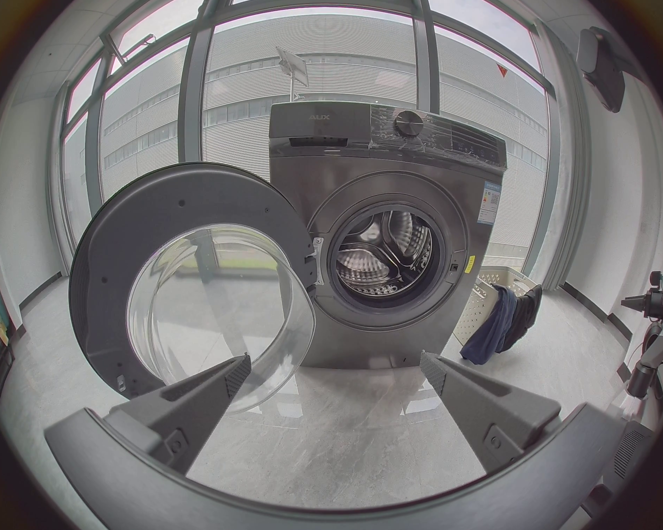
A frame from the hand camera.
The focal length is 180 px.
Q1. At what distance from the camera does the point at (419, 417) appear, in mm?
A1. I'd say 465 millimeters.

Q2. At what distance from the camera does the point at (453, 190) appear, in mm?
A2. I'd say 361 millimeters.

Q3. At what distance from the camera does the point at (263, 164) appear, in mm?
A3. I'd say 1016 millimeters.

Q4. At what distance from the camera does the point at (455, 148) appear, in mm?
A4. I'd say 313 millimeters.

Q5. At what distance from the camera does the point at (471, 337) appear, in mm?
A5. I'd say 608 millimeters.

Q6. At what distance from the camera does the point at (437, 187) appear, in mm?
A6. I'd say 361 millimeters.

